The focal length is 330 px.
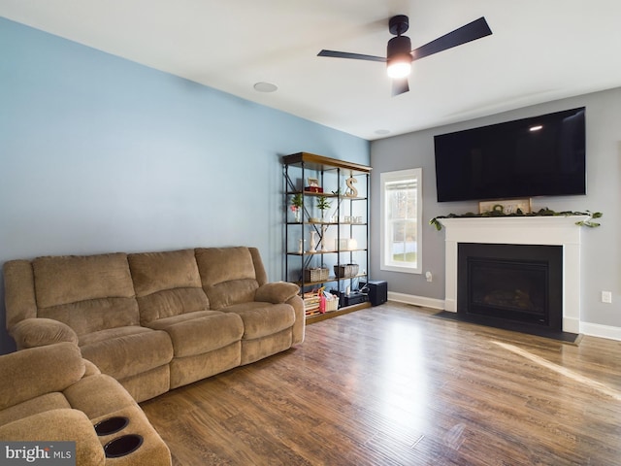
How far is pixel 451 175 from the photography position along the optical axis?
192 inches

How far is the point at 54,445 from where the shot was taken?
110 cm

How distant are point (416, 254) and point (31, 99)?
199 inches

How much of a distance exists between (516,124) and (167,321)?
4.62 metres

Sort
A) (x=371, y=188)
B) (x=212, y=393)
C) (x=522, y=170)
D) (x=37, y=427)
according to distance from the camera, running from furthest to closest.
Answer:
(x=371, y=188), (x=522, y=170), (x=212, y=393), (x=37, y=427)

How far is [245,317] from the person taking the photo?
2979 mm

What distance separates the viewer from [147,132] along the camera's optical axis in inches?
130

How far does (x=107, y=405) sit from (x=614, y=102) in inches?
212

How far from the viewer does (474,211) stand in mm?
4805

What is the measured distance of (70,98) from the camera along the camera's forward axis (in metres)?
2.84

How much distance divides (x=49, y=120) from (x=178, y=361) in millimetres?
2224

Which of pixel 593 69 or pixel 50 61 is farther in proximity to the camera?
pixel 593 69

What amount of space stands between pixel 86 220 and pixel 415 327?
12.3ft

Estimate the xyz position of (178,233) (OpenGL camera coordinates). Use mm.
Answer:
(-1407, -5, -3541)

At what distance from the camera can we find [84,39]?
2826mm

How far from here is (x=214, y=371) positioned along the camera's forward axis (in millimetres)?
2770

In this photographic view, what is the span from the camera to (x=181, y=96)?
11.7ft

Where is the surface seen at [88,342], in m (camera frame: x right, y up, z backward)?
(-1.52, -0.75, -2.28)

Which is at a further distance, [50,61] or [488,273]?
[488,273]

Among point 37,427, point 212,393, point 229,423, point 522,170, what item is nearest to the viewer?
point 37,427

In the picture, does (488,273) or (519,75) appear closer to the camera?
(519,75)

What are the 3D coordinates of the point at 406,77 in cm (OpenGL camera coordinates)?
(77, 125, -267)

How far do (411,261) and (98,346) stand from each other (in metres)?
4.57
